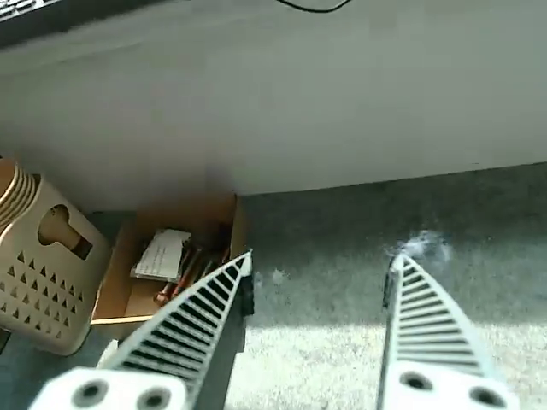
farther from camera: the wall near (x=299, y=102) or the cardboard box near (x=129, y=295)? That's the cardboard box.
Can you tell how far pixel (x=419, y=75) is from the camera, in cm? The camera is 36.3 centimetres from pixel (x=419, y=75).
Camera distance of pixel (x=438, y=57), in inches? Roughly 13.7 inches from the viewpoint.
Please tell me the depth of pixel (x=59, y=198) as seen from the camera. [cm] I'd estimate 41.3 centimetres.
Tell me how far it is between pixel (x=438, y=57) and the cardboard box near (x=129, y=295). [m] 0.416 metres or so.
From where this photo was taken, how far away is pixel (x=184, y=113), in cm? I'd estimate 41.7 centimetres.
